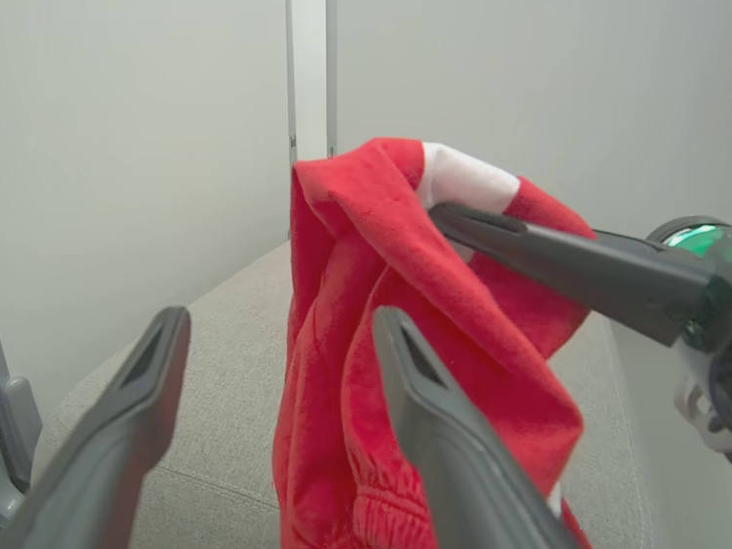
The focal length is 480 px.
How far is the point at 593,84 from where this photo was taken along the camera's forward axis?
45.23 inches

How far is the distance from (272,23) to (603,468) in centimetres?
124.5

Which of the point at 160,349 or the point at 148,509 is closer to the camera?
the point at 160,349

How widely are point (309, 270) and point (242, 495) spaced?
27.1 cm

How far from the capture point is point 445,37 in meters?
1.17

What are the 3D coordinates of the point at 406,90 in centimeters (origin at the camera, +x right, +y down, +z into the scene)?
(10.0, -45.9, 124.0)

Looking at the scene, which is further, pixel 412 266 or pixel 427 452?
pixel 412 266

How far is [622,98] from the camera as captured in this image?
115.0 centimetres

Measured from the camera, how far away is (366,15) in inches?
47.08

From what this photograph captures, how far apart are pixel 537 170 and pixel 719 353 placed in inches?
46.12

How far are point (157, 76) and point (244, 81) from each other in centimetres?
32.2

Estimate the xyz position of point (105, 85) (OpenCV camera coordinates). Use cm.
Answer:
(-42.4, -31.1, 74.2)

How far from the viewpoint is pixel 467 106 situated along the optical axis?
122.1cm

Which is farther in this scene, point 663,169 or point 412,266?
point 663,169

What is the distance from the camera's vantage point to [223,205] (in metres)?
1.13

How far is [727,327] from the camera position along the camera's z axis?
0.14 meters

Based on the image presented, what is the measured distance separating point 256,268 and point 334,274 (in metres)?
0.63

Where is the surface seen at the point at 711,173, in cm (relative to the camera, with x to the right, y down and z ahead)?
(77.3, -22.7, 117.9)

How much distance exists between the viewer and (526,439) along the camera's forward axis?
13.4 cm

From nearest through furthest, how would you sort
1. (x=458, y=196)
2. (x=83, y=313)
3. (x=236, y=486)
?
(x=458, y=196) → (x=236, y=486) → (x=83, y=313)

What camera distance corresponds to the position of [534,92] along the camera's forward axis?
1178 millimetres

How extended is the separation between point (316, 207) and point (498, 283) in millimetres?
67

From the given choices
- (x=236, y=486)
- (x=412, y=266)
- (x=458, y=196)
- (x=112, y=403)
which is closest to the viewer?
(x=112, y=403)
